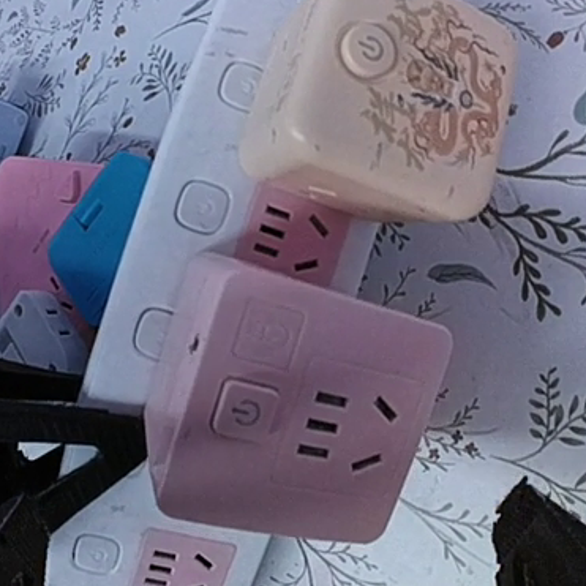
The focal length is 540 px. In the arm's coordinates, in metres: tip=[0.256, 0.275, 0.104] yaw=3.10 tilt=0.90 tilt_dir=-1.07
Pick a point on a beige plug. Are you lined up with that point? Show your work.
Beige plug: pixel (379, 114)
Spot straight below the gripper: (336, 508)
Gap right in the image ≈ 0.024 m
Gap up in the image ≈ 0.085 m
Image right, in the arm's axes = (cos(yaw), sin(yaw)) = (cos(3.10), sin(3.10)) = (-0.999, 0.042)
Image up, in the arm's axes = (-sin(yaw), cos(yaw)) = (-0.042, -0.999)
Move = gap right × image right + gap up × image up = 0.024 × (-0.999, 0.042) + 0.085 × (-0.042, -0.999) = (-0.028, -0.084) m
Target = tip + move = (0.256, 0.275) + (-0.028, -0.084) = (0.228, 0.191) m
Length of the move = √((-0.028)² + (-0.084)²) = 0.089 m
Lined up (within 0.02 m)? 0.089 ≥ 0.02, so no
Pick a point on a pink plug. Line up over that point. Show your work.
Pink plug: pixel (296, 390)
Spot straight below the gripper: (336, 508)
Gap right in the image ≈ -0.001 m
Gap up in the image ≈ 0.028 m
Image right, in the arm's axes = (cos(yaw), sin(yaw)) = (cos(3.10), sin(3.10)) = (-0.999, 0.042)
Image up, in the arm's axes = (-sin(yaw), cos(yaw)) = (-0.042, -0.999)
Move = gap right × image right + gap up × image up = -0.001 × (-0.999, 0.042) + 0.028 × (-0.042, -0.999) = (0.000, -0.028) m
Target = tip + move = (0.256, 0.275) + (0.000, -0.028) = (0.256, 0.247) m
Length of the move = √(0.000² + (-0.028)²) = 0.028 m
Lined up before moving (within 0.02 m)? 0.028 ≥ 0.02, so no
